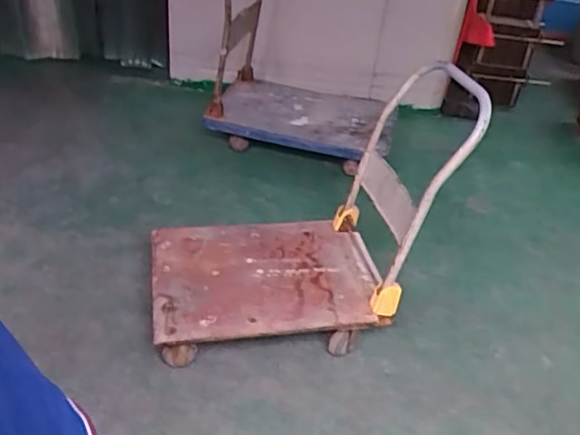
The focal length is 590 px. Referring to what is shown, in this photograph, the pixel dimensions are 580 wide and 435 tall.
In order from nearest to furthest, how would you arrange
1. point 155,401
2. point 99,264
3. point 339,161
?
1. point 155,401
2. point 99,264
3. point 339,161

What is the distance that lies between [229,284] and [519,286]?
1046 mm

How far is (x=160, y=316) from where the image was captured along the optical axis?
5.221 feet

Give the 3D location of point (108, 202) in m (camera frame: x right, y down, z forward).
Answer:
(-0.714, -0.059, 2.309)

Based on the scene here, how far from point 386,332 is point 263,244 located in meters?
0.48

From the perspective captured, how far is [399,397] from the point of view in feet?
5.46

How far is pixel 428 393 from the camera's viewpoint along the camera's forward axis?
66.77 inches

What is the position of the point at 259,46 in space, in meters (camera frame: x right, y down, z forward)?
(-0.150, -0.839, 2.868)

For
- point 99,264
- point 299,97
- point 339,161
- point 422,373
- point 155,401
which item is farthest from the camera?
point 299,97

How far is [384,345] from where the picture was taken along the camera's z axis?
181.4cm

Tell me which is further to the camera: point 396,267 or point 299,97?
point 299,97

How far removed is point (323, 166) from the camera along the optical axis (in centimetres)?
253.6

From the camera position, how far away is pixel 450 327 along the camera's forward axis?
188.7 centimetres

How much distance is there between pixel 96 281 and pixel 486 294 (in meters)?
1.33

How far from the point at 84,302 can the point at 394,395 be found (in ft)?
3.26

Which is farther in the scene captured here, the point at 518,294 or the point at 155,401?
the point at 518,294

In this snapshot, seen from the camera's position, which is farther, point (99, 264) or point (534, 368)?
point (99, 264)

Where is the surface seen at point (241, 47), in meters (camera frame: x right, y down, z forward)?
(-0.235, -0.820, 2.825)

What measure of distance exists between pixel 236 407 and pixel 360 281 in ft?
1.70

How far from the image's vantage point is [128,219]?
86.06 inches

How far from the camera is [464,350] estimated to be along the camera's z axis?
1.82 m

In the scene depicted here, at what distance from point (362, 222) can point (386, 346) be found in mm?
488

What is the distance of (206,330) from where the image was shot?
1.56 m
